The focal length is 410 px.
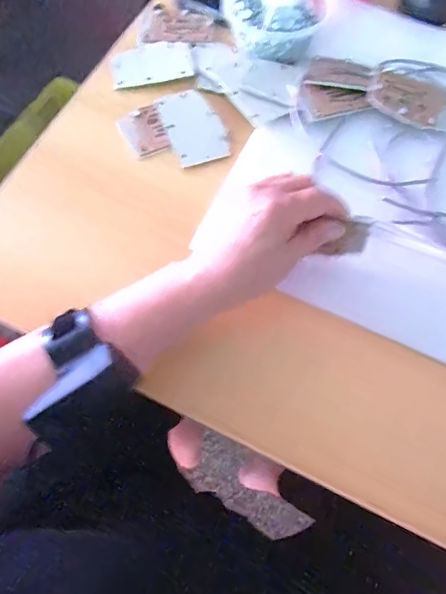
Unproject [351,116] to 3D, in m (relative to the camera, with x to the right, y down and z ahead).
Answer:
(0.127, -0.179, 0.409)

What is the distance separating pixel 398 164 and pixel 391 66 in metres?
0.108

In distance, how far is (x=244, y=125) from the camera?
410mm

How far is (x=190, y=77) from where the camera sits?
442mm

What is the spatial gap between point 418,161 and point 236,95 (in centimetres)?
19.1

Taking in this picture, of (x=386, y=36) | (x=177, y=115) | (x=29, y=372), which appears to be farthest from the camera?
(x=386, y=36)

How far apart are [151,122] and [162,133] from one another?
0.018 m

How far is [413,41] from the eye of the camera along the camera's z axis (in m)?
0.475

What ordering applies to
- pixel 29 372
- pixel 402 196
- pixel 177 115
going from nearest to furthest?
pixel 29 372 → pixel 402 196 → pixel 177 115

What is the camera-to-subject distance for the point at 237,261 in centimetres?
28.8

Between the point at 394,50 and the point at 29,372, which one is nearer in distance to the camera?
the point at 29,372

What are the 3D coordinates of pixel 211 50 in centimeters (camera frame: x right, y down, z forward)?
(-1.2, -27.0, 45.4)

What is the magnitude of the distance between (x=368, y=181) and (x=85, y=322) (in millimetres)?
284

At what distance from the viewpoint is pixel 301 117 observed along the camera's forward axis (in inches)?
16.05

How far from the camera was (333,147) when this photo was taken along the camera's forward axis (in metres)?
0.403

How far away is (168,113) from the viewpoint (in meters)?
0.424

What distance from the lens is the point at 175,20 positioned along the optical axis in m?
0.473

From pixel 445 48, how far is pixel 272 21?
0.219 m

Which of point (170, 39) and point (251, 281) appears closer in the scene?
point (251, 281)

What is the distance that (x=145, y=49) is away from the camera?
1.492 feet

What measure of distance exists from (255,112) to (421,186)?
0.175 metres

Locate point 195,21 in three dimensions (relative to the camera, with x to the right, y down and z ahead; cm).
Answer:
(-3.2, -31.7, 47.5)

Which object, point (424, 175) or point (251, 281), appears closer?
point (251, 281)
